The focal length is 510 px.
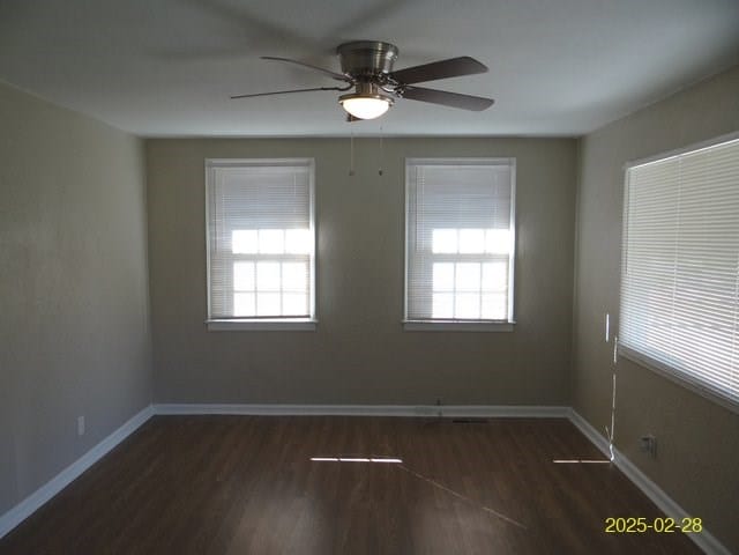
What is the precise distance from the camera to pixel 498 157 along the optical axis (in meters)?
4.38

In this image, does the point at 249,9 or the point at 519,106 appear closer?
the point at 249,9

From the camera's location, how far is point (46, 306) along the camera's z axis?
3.08m

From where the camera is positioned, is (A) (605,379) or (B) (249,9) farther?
(A) (605,379)

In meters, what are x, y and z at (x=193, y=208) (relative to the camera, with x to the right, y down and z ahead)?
(-1.55, -0.61, 4.46)

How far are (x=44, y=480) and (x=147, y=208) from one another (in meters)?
2.30

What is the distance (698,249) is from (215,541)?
117 inches

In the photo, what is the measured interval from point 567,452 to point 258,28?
348 cm

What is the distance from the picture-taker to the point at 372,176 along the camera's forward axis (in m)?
4.41

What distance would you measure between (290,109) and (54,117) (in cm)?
145

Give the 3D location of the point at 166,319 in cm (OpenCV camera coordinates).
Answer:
(-182, 38, 455)

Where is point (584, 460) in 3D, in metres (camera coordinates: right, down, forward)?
(1.55, 1.32, 3.65)

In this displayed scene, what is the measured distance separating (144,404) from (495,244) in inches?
133

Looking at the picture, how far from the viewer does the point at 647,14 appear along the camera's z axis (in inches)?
73.7

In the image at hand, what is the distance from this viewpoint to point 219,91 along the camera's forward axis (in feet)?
9.50

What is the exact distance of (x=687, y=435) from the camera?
275 centimetres

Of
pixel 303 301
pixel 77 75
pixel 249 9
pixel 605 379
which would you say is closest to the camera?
pixel 249 9

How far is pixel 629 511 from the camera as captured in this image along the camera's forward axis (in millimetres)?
2963

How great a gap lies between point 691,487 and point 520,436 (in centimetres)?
148

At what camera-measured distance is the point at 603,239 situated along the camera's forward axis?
151 inches

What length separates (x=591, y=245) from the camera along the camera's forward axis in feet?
13.3

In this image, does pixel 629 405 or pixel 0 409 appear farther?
pixel 629 405

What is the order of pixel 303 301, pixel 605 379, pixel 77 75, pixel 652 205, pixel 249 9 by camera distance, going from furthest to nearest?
pixel 303 301
pixel 605 379
pixel 652 205
pixel 77 75
pixel 249 9
